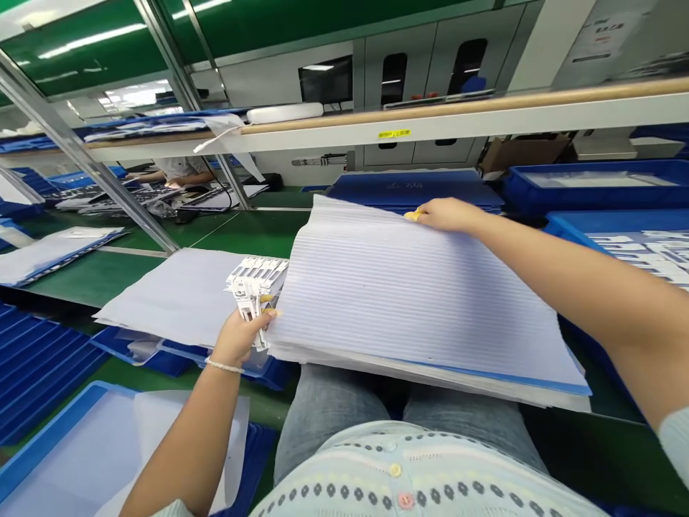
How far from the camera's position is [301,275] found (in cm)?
36.4

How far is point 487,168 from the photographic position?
51.51 inches

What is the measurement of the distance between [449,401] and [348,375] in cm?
22.5

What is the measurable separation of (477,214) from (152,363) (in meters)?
1.37

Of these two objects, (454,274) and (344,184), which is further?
(344,184)

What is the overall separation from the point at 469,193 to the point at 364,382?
75.3cm

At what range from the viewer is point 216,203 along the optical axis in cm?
130.0

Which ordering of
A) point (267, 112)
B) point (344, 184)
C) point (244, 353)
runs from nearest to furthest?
point (244, 353)
point (267, 112)
point (344, 184)

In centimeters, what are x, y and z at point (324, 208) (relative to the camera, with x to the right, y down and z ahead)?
(-4.1, -12.6, 42.2)

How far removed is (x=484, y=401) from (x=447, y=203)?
0.52m

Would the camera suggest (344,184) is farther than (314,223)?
Yes

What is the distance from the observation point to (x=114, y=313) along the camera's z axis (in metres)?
0.58

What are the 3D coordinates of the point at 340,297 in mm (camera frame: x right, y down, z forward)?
(-9, 82, 356)

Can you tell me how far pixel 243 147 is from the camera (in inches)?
17.83

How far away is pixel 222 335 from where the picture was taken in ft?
1.03

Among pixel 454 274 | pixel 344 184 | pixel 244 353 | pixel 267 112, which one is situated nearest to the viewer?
pixel 244 353

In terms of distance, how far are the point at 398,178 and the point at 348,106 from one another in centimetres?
102.0

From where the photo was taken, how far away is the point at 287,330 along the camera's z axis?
351 millimetres

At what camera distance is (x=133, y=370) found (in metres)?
1.10

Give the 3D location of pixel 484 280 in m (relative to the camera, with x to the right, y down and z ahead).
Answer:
(0.213, 0.046, 0.372)

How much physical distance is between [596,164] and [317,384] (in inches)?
62.75

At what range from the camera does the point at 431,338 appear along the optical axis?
0.35 meters
